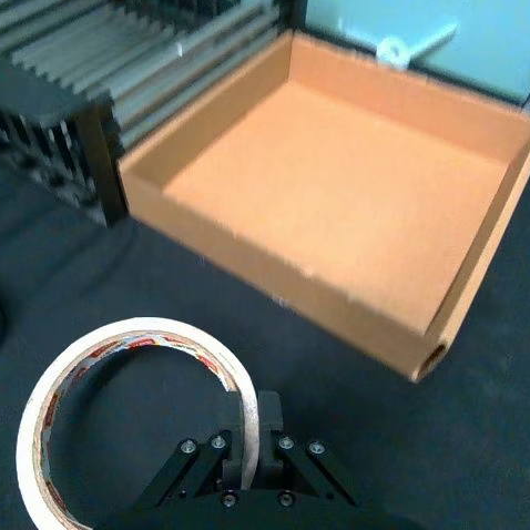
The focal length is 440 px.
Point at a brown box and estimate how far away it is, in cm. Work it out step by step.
Pixel: (355, 185)
Edges: (208, 92), (490, 258)
Size in the image = sqrt((490 - 208)**2 + (258 - 92)**2) = 327 px
Physical size ~ 20.3 cm
Distance from the camera = focal length * physical size / size in the image = 440 * 20.3 / 327 = 27.3 cm
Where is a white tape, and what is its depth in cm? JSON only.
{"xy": [113, 338], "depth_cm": 19.3}
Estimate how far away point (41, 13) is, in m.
0.39
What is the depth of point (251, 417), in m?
0.17
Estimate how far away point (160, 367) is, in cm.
22.4
